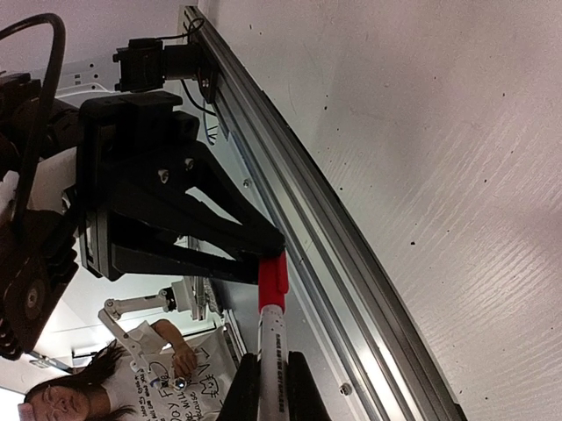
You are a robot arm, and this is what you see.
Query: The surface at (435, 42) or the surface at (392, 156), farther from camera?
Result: the surface at (392, 156)
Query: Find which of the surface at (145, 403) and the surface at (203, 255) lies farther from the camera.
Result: the surface at (145, 403)
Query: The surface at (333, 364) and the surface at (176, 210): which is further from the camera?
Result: the surface at (333, 364)
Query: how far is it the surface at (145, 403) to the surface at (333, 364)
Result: about 90.3 centimetres
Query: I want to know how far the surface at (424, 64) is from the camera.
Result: about 13.1 centimetres
